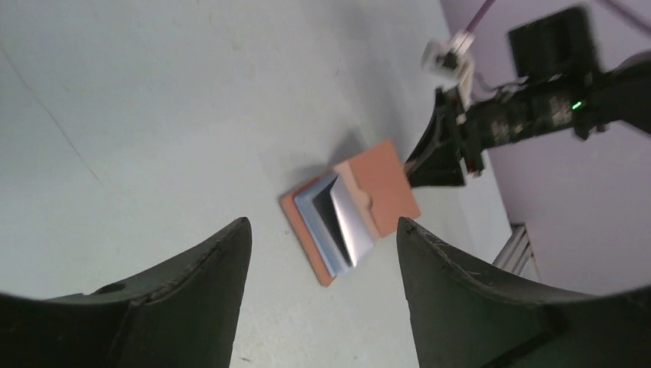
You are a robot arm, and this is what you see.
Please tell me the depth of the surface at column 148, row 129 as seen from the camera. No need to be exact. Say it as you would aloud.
twenty-six centimetres
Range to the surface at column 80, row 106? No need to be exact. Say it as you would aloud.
twenty-three centimetres
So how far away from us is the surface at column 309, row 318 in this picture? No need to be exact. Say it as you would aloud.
thirty-three centimetres
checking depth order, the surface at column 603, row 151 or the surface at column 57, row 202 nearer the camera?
the surface at column 57, row 202
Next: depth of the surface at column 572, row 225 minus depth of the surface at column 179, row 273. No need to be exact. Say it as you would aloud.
sixty centimetres
